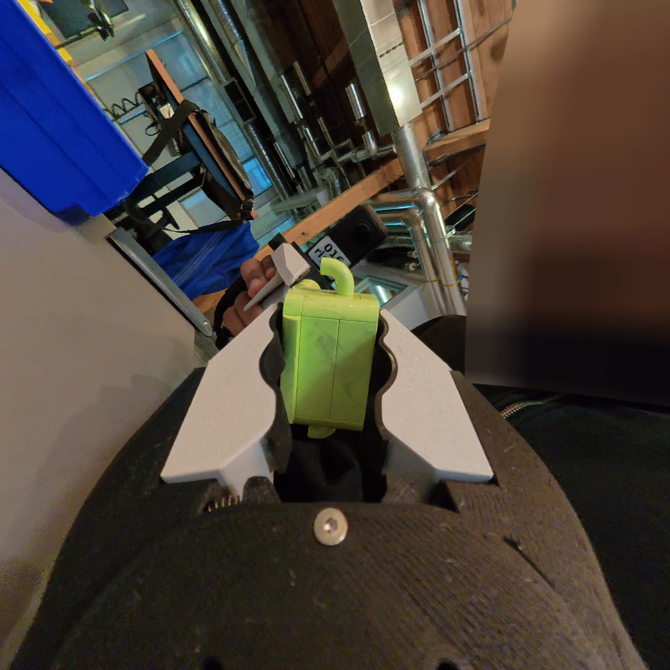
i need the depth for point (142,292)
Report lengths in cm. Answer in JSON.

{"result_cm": 37.0}

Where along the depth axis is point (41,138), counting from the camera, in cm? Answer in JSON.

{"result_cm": 25.5}

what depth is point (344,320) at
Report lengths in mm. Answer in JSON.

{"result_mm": 118}

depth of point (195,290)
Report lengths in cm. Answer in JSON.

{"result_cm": 203.9}

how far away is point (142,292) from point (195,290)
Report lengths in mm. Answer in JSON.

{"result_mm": 1852}

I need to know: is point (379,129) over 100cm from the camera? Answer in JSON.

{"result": true}

